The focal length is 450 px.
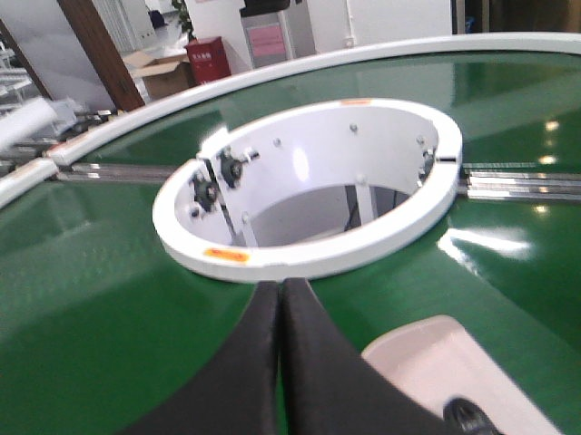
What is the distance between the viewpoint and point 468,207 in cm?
68.6

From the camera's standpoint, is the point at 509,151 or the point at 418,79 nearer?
the point at 509,151

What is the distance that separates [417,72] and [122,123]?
0.919 metres

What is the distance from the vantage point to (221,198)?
3.443ft

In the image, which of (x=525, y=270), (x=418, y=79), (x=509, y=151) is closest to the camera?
(x=525, y=270)

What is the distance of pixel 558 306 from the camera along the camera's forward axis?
0.494m

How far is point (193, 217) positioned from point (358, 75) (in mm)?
782

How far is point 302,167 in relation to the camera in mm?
1171

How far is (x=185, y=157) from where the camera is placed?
45.74 inches

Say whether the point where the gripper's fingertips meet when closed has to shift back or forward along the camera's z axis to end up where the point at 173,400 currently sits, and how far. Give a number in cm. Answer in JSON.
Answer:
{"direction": "back", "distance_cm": 5.6}

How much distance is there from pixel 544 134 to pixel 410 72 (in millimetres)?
557

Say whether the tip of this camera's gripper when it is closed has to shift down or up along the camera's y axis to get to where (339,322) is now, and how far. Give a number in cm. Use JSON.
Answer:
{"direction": "down", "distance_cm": 12.1}

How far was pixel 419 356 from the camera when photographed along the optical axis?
1.553 ft

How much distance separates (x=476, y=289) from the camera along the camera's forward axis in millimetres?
541

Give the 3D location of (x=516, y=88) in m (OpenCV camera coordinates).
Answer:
(0.550, -0.254, 1.047)

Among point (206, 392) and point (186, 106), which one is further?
point (186, 106)

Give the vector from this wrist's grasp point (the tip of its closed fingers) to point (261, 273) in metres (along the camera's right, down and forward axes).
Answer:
(-0.024, 0.076, 0.506)

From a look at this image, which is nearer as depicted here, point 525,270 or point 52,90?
point 525,270

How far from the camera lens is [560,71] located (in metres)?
1.074

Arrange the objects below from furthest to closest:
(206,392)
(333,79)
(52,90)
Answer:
(52,90) > (333,79) > (206,392)

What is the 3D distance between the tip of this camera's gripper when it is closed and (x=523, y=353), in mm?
435

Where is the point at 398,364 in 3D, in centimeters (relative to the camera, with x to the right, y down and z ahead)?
(12.4, 17.3, 46.7)

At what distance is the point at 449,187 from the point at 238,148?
0.552m

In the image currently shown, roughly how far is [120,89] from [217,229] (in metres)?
1.123

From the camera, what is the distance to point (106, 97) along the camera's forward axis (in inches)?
74.17

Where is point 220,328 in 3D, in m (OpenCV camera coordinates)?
(-0.077, 0.171, 0.586)

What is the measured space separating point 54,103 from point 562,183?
1.726 meters
